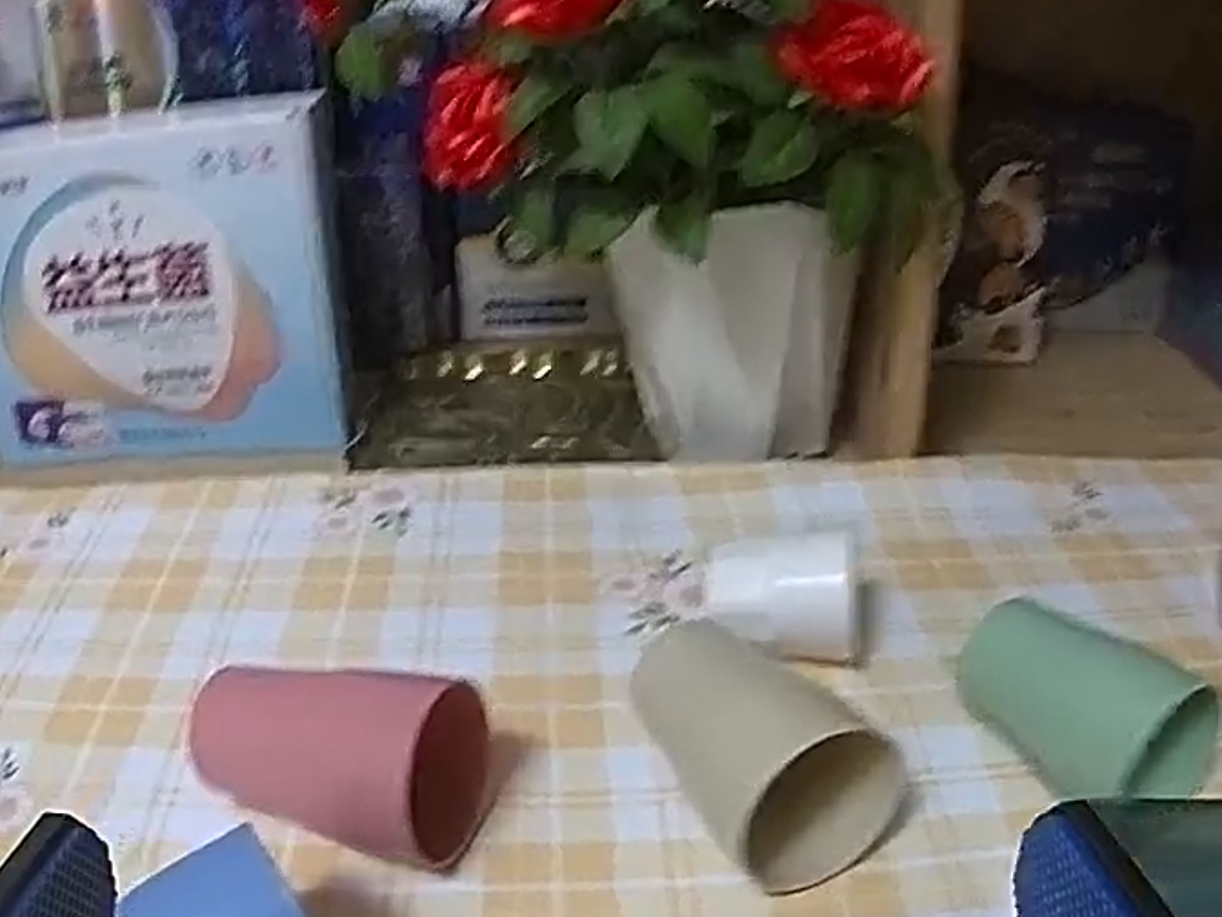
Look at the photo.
Query: Sweeping across the picture rightward, which of the white cup at pixel (782, 594) or the green cup at pixel (1106, 717) gets touched last?
Result: the green cup
Query: Is it wrong to say that the beige cup at pixel (702, 710) sits left of the green cup at pixel (1106, 717) from the camera's point of view?
Result: no
